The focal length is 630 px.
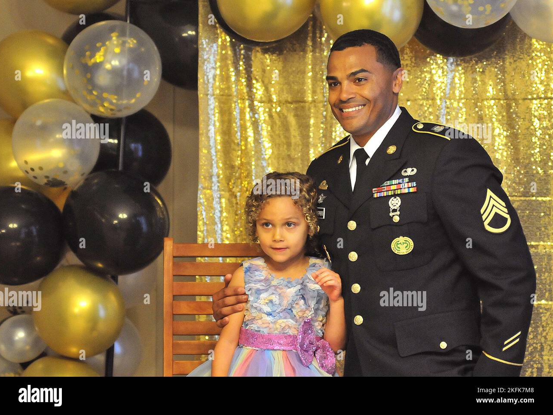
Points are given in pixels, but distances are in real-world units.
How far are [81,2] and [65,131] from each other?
0.59 metres

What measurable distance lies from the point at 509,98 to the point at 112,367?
198 centimetres

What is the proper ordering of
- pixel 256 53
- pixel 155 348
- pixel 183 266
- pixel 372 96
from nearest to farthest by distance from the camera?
pixel 372 96
pixel 183 266
pixel 256 53
pixel 155 348

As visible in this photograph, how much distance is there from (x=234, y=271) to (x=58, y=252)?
720mm

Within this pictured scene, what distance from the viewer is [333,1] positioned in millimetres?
2248

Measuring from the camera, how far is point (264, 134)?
2.70 m

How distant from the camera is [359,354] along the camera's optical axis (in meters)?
1.74

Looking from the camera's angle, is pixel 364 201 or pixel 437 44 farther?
pixel 437 44

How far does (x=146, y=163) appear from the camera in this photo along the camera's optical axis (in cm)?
263

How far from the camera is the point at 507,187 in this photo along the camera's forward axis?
259cm

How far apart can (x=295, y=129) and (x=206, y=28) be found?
0.56m

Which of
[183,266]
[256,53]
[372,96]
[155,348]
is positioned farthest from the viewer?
[155,348]

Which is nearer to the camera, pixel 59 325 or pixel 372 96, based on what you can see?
pixel 372 96

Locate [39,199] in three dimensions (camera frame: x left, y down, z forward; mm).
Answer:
(878, -29, 2326)

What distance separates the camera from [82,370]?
2386 millimetres

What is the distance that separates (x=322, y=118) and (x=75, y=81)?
102cm

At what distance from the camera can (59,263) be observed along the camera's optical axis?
2470 mm

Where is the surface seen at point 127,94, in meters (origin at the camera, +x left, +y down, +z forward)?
(0.55, -0.42, 2.33)

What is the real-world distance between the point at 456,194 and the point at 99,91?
1.36 meters

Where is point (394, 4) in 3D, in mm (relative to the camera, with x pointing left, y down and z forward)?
(-415, -716, 2211)

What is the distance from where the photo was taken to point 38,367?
2.37 meters

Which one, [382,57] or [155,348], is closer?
[382,57]

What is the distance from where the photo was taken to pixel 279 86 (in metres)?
2.69
